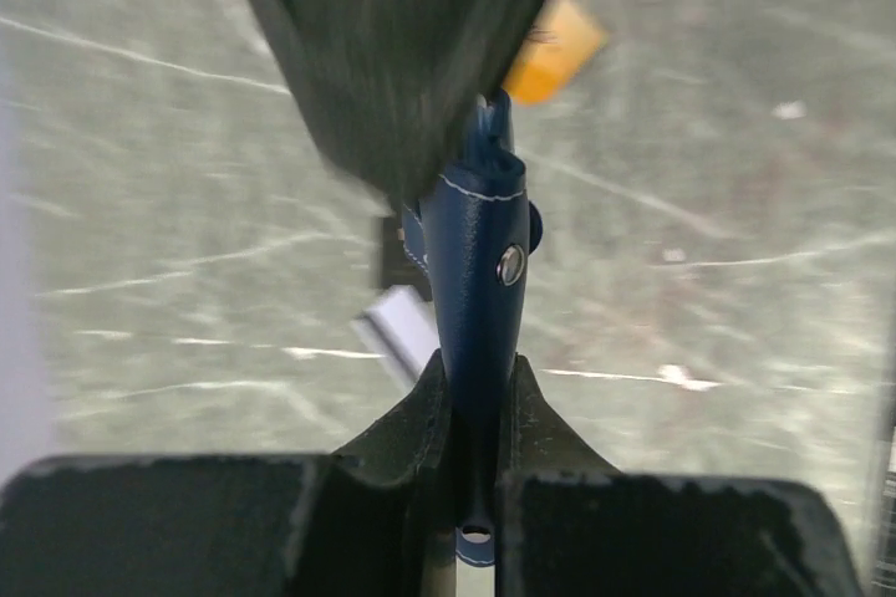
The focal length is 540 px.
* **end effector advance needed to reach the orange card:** 10 inches
